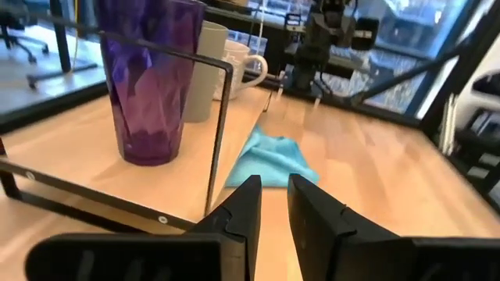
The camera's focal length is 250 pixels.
Question: What move in the plane at right angles to the fingers makes the tool tip face the purple tumbler head-on?
Answer: Left: 9.5 centimeters, up: 3.8 centimeters

Question: Advance the TCP 21 centimeters along its approach direction: would it remain short of the purple tumbler? Yes or no?
Answer: No

